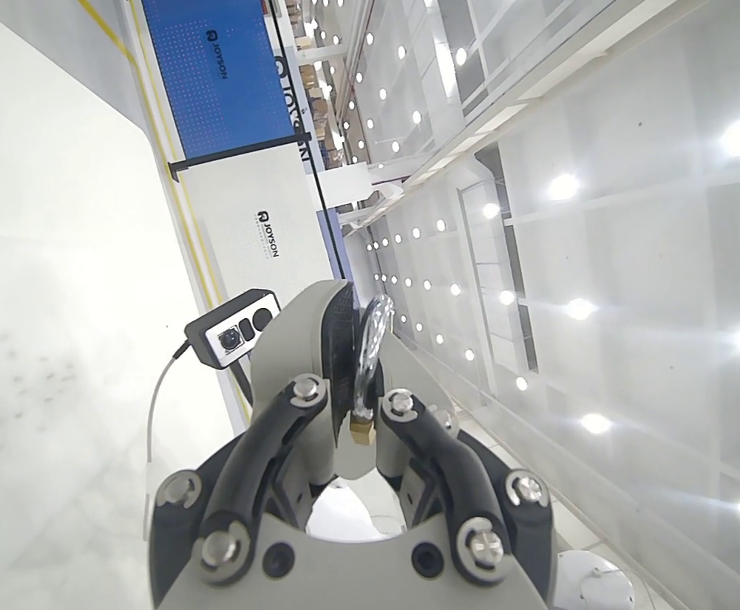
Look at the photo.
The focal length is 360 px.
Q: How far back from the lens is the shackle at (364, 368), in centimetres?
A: 11.1cm
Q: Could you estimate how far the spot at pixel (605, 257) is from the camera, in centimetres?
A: 371.6cm
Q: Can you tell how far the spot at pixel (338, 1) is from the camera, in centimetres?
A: 570.4cm
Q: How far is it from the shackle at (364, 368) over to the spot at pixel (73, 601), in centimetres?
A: 29.5cm
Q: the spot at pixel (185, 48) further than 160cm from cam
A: yes
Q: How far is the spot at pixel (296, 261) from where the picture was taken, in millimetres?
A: 2981mm
